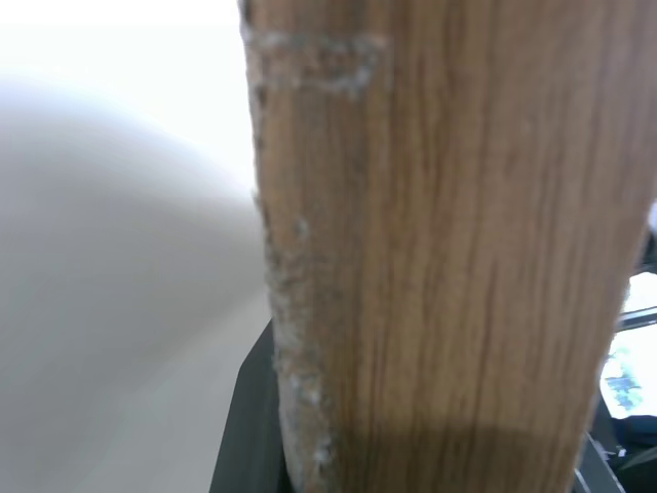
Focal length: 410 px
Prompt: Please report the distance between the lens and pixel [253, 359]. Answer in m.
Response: 0.071 metres.

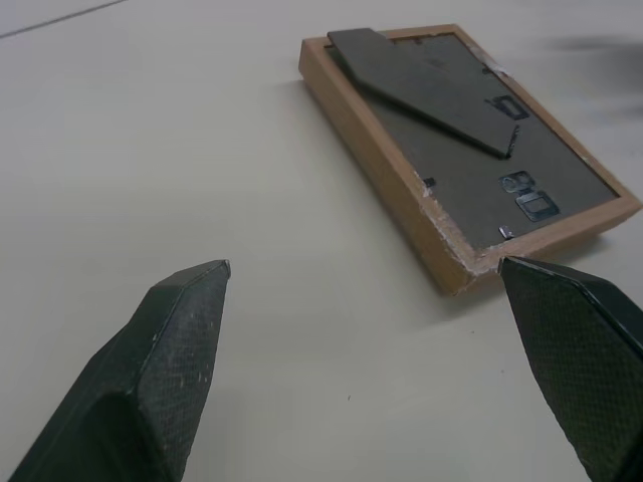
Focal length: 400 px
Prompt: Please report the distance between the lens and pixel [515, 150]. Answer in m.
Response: 0.226 metres.

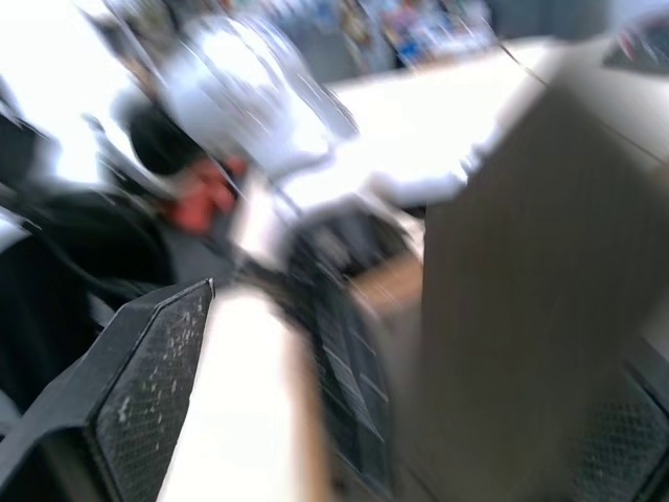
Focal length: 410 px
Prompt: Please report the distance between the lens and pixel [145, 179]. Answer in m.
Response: 0.284 metres.

